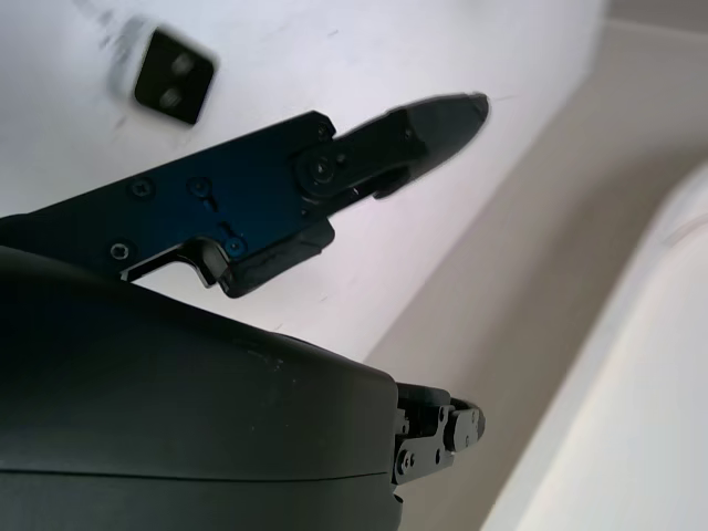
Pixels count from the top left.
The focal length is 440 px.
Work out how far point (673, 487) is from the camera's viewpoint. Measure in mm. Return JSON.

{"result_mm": 545}

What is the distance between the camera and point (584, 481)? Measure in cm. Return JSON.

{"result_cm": 57.2}

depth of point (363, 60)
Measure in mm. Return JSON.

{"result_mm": 350}

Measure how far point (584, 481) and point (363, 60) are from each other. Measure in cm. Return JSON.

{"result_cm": 58.4}

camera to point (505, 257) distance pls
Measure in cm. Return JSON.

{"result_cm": 74.2}

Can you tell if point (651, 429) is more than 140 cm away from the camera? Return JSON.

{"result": false}

